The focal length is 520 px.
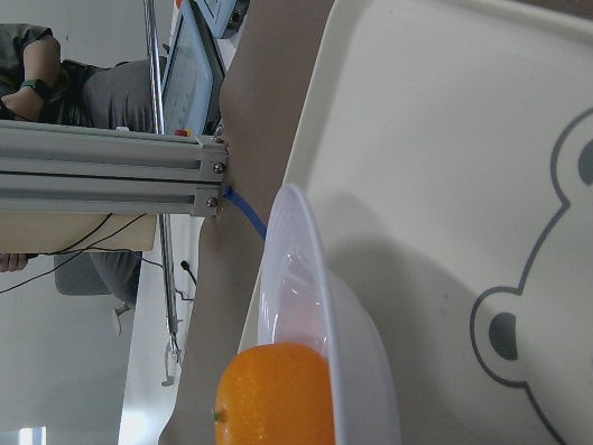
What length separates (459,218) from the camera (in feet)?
0.686

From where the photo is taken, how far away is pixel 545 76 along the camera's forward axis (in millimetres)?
175

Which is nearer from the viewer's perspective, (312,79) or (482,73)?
(482,73)

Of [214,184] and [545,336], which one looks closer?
[545,336]

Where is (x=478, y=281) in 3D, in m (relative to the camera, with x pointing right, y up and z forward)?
(0.070, -0.023, 0.200)

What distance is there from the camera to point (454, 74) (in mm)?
213

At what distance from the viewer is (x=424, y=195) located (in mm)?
227

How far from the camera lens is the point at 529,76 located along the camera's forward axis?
181 mm

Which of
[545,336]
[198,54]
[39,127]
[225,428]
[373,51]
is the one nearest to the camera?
[545,336]

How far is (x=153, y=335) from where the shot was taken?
1128mm

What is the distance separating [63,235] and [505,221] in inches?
39.65

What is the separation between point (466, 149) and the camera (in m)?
0.206

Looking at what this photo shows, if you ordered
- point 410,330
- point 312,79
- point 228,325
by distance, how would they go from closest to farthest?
1. point 410,330
2. point 312,79
3. point 228,325

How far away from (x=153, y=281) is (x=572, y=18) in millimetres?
1071

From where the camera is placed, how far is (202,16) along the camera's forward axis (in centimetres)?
82.5

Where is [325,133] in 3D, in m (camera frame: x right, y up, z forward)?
(0.017, 0.052, 0.303)

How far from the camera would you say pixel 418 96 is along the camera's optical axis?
9.12 inches

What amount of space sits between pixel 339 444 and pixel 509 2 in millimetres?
153

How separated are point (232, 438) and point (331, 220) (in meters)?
0.140

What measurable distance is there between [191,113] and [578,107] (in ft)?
2.331

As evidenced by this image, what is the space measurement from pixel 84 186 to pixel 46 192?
0.027 metres

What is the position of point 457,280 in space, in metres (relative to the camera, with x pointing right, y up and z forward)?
(0.065, -0.023, 0.209)

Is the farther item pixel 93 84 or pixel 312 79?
pixel 93 84
